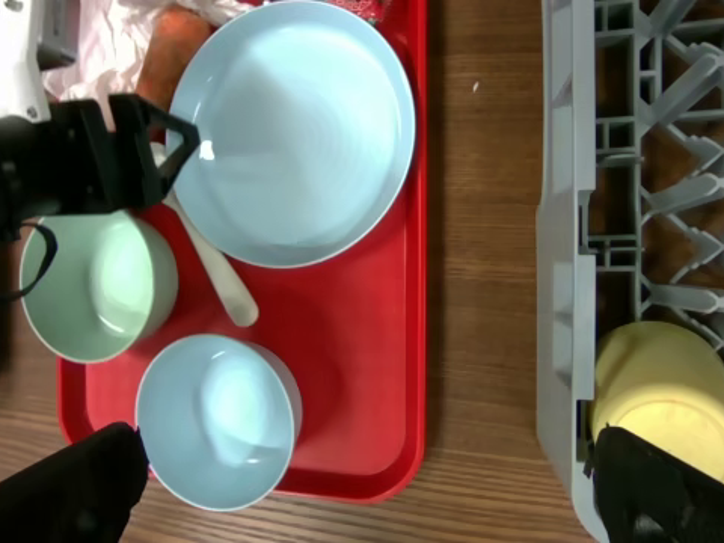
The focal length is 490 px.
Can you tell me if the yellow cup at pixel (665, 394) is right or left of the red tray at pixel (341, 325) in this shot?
right
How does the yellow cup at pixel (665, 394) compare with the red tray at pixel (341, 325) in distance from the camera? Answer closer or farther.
closer
